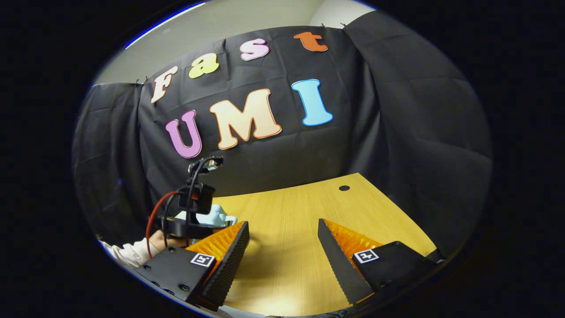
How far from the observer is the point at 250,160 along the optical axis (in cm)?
78.6

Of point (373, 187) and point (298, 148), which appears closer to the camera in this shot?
point (373, 187)

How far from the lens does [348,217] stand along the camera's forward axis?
17.80 inches

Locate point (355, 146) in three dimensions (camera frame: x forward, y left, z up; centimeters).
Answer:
(75.4, -43.5, 11.3)

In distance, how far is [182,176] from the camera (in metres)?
0.804

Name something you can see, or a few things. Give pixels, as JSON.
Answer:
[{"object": "white sleeve", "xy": [128, 254]}, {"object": "case", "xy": [214, 217]}, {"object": "red cable", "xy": [150, 221]}]

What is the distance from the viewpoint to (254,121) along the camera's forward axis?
0.733 metres

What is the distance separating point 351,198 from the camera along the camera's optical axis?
563 mm

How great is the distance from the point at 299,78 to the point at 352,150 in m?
0.575

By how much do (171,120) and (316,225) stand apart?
3.617 ft

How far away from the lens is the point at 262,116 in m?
0.726

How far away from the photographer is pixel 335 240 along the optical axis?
0.326 ft

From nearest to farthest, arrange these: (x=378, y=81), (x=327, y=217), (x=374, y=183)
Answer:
(x=327, y=217) < (x=378, y=81) < (x=374, y=183)

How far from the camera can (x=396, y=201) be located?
2.396 feet

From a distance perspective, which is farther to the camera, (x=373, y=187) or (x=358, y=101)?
(x=358, y=101)

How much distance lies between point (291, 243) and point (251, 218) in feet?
0.843

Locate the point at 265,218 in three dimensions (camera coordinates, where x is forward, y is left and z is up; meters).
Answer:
(0.582, 0.075, -0.278)

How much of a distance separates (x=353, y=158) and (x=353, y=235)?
0.773 metres
